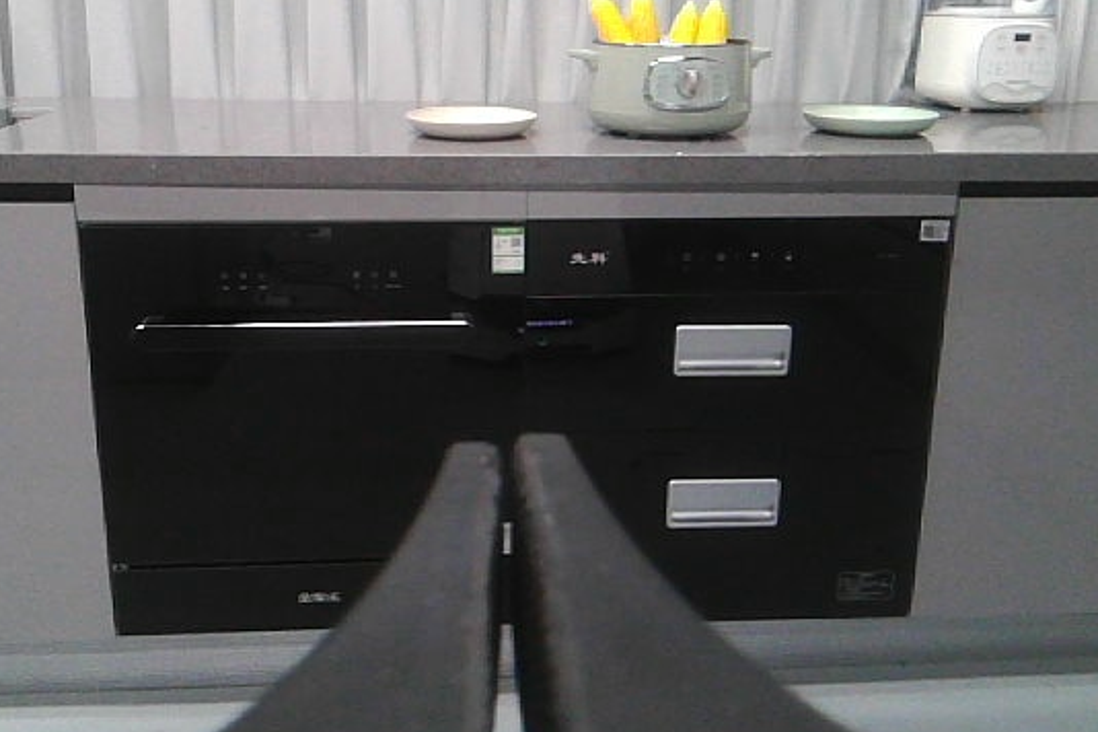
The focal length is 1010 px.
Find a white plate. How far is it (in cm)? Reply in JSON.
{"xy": [469, 122], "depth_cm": 153.1}
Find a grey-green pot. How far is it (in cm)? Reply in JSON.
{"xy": [669, 89], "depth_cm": 139.6}
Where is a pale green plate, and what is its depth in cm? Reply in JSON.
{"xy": [870, 118], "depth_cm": 147.8}
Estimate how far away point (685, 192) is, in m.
1.355
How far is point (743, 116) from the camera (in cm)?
147.1
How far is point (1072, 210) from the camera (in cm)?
138.3
